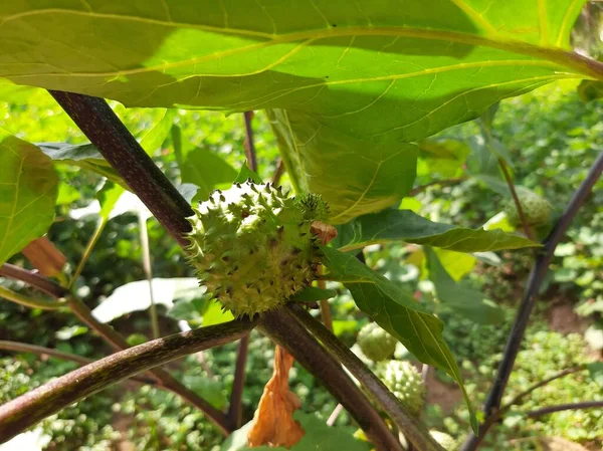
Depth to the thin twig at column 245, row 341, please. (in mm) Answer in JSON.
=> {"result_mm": 310}
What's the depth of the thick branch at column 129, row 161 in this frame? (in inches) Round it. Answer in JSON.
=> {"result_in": 8}
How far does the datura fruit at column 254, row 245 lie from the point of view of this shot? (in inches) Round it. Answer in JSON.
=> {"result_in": 8}
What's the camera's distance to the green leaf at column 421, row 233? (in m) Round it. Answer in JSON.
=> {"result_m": 0.25}
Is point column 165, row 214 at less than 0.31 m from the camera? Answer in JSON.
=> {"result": true}
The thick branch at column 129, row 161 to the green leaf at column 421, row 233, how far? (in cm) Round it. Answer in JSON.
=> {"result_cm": 10}
